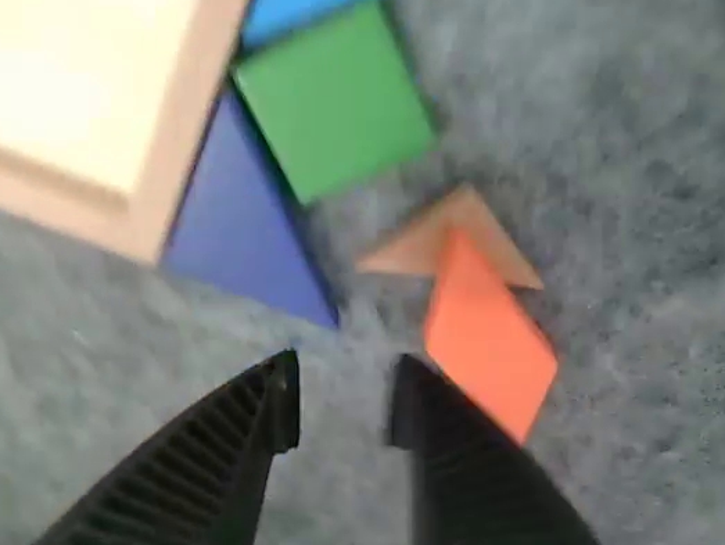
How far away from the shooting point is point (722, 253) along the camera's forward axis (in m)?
0.163

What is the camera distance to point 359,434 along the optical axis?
0.603 feet

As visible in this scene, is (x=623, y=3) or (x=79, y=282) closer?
(x=623, y=3)

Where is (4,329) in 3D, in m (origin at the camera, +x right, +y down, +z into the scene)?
(-0.097, 0.015, 0.168)

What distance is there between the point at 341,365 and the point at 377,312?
0.063ft

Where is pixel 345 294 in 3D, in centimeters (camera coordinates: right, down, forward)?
(-0.4, 0.6, 16.6)

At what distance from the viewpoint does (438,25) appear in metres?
0.141

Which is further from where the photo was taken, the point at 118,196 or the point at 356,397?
the point at 356,397

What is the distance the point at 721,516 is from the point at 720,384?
5.0 centimetres

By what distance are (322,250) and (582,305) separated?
7.1 centimetres

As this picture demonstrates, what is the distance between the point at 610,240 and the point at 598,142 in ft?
0.085

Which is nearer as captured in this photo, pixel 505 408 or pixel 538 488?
pixel 538 488

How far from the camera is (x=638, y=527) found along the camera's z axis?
0.199m

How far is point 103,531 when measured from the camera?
80 millimetres

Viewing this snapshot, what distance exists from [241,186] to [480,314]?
2.57 inches

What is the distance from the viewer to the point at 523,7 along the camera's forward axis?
14.0 cm

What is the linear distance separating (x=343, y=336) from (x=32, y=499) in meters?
0.113

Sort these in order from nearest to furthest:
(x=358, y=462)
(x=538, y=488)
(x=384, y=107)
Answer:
(x=538, y=488), (x=384, y=107), (x=358, y=462)

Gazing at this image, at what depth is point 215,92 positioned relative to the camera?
13.6 centimetres

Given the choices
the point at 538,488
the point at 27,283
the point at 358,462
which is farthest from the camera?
the point at 358,462

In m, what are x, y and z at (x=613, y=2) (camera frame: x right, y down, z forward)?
(0.055, -0.060, 0.140)

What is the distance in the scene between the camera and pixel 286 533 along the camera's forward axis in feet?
0.654

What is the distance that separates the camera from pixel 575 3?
14.0cm
